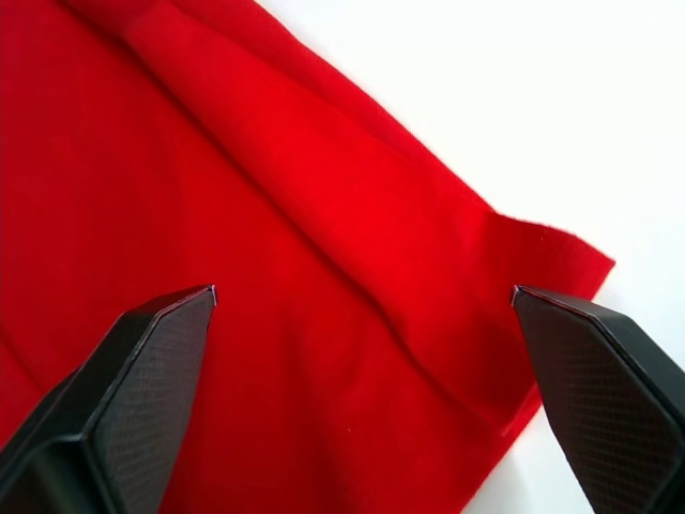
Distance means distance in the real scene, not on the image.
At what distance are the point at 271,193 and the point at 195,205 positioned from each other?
0.080 feet

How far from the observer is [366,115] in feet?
0.48

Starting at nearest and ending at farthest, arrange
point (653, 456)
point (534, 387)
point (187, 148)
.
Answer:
1. point (653, 456)
2. point (534, 387)
3. point (187, 148)

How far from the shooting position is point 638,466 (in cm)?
6.1

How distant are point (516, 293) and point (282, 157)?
7.9 cm

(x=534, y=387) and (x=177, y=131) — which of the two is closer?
(x=534, y=387)

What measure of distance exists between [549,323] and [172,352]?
0.07 meters

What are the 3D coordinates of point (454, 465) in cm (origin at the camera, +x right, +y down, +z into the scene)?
(2.6, 5.0, 9.8)

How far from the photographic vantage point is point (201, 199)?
0.13 m

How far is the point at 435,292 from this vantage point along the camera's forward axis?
11.4 cm

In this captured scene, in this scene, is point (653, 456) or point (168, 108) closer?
point (653, 456)

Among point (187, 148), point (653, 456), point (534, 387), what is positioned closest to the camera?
point (653, 456)

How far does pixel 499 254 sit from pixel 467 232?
0.036 ft

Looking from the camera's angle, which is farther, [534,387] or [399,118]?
[399,118]

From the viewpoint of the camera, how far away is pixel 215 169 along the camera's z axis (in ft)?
0.45

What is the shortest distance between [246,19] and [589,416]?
0.17 m

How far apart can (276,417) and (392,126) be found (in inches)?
3.93

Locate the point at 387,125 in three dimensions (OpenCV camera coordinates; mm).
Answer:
(16, -44, 145)

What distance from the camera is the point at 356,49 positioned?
0.527 ft

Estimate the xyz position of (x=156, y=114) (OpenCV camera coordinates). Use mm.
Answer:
(-65, -49, 145)

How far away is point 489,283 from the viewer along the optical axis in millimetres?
113

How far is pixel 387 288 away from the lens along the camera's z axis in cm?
11.4

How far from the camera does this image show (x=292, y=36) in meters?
0.16
